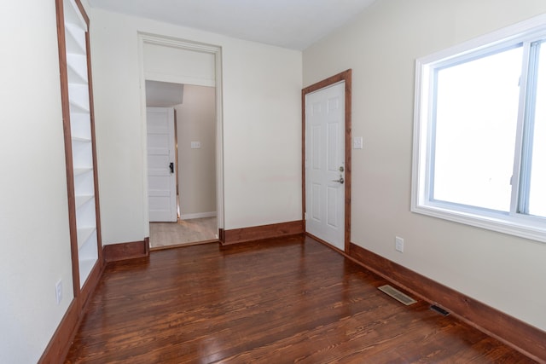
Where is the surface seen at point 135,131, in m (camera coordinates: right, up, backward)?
(-1.56, 0.57, -3.08)

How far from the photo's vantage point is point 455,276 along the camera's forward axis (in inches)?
80.4

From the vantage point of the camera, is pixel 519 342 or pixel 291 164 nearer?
pixel 519 342

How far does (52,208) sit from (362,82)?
2.84 meters

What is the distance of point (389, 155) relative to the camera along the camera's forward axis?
102 inches

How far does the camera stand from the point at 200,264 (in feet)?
9.75

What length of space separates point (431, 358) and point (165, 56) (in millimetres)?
3835

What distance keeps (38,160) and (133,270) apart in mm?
1728

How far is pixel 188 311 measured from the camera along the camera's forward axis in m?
2.08

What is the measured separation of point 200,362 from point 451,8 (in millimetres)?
2914

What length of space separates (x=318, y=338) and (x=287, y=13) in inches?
119

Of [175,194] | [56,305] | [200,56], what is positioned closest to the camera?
[56,305]

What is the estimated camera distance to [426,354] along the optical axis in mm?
1638

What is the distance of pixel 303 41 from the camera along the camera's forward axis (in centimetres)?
359

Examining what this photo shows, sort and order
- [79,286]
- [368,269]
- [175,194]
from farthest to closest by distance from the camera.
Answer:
[175,194]
[368,269]
[79,286]

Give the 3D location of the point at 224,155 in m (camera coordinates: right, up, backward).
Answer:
(-0.63, 0.35, -3.57)

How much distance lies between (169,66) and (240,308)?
9.55 ft

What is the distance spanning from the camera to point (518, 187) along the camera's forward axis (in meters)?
1.74

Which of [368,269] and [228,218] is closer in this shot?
[368,269]

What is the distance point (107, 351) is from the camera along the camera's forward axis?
5.43 feet

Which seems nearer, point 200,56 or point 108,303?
point 108,303

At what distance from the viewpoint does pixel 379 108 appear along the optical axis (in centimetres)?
267

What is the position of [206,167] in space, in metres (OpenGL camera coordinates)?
(-1.26, 0.27, -5.12)
